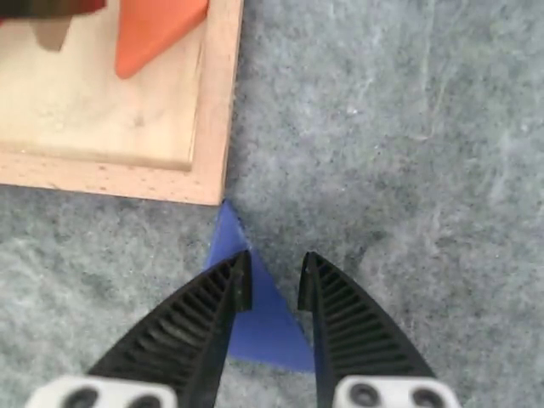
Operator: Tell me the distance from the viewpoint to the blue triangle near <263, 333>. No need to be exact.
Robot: That's 13 cm.
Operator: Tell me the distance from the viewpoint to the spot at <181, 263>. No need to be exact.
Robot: That's 13 cm.
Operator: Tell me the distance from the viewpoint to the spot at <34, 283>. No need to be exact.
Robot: That's 13 cm.
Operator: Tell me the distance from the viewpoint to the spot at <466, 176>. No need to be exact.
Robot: That's 14 cm.
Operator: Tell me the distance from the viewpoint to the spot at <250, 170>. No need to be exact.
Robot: That's 14 cm.
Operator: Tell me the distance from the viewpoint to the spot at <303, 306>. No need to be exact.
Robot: That's 12 cm.
